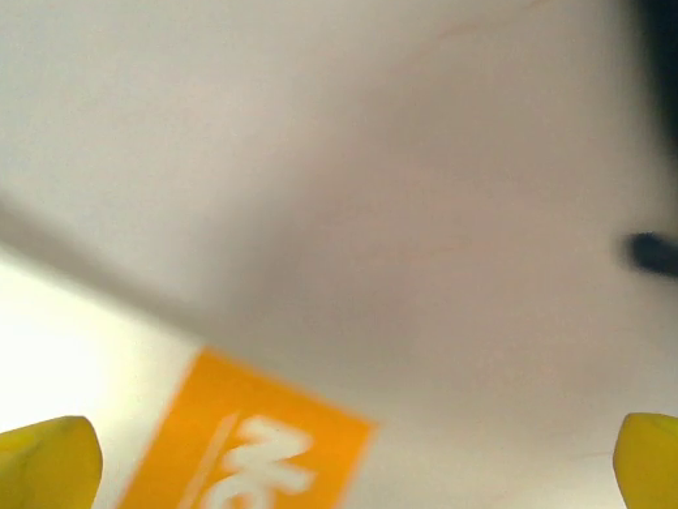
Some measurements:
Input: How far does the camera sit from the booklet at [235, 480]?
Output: about 0.158 m
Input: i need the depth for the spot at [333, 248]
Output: about 0.160 m
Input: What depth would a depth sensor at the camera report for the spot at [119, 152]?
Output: about 0.149 m
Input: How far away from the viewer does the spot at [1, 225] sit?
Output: about 0.144 m
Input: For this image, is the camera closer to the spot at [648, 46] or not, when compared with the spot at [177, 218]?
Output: no
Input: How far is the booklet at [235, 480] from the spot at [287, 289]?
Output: about 0.061 m
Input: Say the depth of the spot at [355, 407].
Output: about 0.163 m
